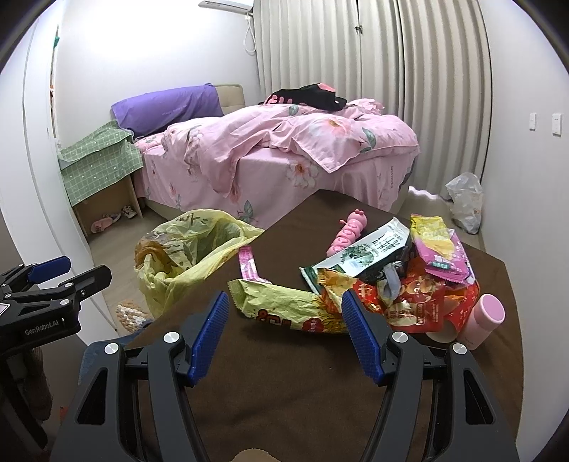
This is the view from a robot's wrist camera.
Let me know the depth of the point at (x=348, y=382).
18.8 centimeters.
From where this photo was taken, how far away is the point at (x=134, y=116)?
138.4 centimeters.
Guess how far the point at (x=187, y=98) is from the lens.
172.6 centimeters.
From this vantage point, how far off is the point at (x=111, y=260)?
116.0 centimeters.
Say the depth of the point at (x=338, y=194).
53.0 centimeters.
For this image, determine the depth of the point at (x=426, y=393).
16.1 centimeters.
